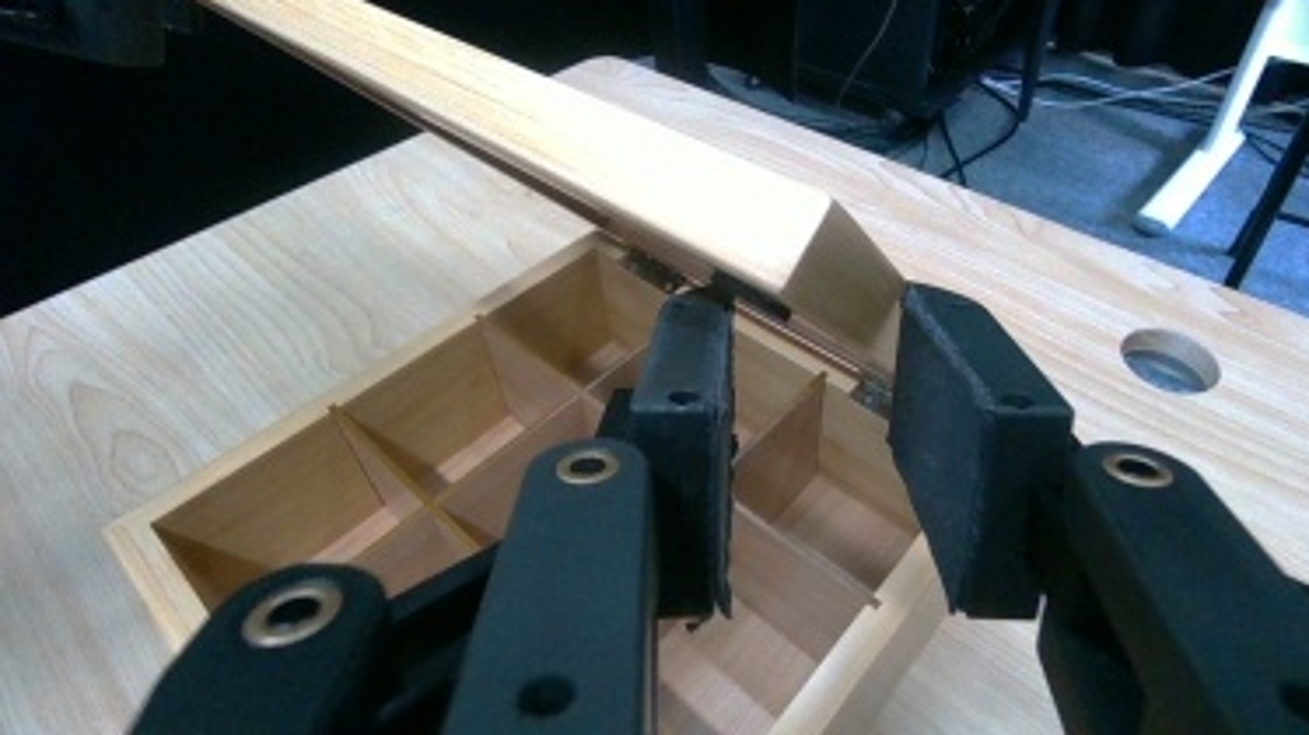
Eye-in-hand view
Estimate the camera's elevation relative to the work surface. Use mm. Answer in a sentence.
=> It's 299 millimetres up.
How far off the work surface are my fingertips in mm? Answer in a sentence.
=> The drop is 219 millimetres.
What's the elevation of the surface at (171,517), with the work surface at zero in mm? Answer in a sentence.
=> It's 70 millimetres up.
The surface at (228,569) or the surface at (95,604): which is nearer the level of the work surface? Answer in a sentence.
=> The surface at (95,604) is lower.
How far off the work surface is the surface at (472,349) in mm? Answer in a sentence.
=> It's 60 millimetres up.
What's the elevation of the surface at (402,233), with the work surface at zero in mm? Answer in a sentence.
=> Its height is 0 millimetres.
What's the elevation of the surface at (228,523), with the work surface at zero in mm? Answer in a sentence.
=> It's 54 millimetres up.
